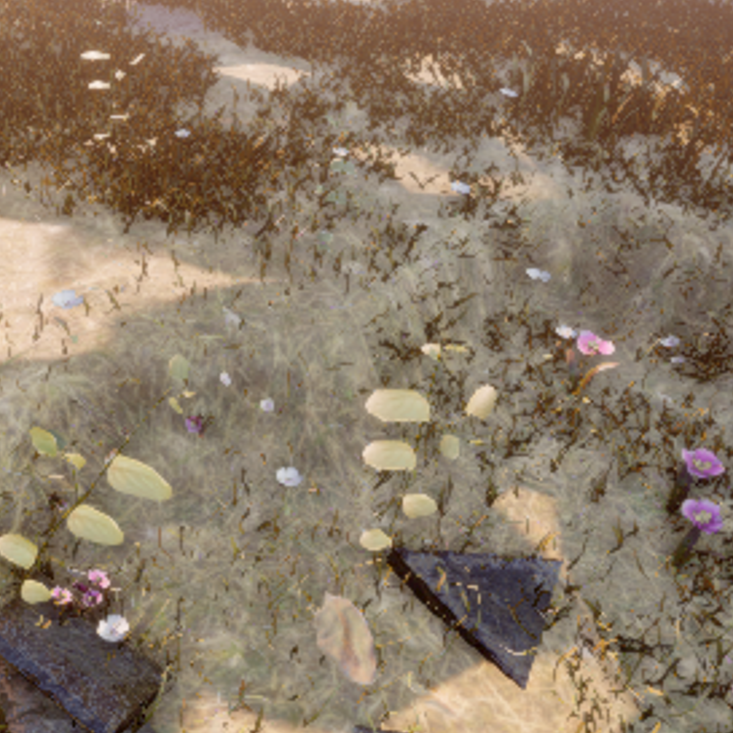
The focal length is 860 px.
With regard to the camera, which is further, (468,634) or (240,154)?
(240,154)

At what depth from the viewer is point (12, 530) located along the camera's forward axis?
6379 millimetres

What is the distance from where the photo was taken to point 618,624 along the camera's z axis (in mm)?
7303

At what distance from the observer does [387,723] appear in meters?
6.11

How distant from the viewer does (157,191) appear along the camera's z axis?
29.4 feet

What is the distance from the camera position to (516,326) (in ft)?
35.6

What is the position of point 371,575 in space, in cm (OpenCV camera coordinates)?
(0, 172, 714)

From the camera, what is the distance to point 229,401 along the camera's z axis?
7621 mm

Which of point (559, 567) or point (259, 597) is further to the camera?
point (559, 567)

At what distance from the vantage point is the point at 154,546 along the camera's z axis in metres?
6.92

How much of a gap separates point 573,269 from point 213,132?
15.9ft

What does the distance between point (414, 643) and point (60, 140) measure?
7.00m

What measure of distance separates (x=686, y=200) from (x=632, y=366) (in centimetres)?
292

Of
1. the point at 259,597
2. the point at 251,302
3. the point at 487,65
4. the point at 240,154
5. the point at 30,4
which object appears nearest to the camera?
the point at 259,597

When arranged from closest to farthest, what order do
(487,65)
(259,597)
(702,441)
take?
(259,597)
(702,441)
(487,65)

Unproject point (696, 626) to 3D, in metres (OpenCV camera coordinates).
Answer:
(2.63, 2.12, 7.46)

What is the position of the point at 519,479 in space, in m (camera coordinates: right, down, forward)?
(1.39, 1.06, 8.38)

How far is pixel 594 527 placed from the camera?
7.96m

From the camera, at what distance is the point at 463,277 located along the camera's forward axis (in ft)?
32.9

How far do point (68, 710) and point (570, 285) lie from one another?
328 inches

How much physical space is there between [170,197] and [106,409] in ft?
9.65

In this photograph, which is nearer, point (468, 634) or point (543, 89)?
point (468, 634)

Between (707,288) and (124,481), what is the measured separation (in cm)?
836
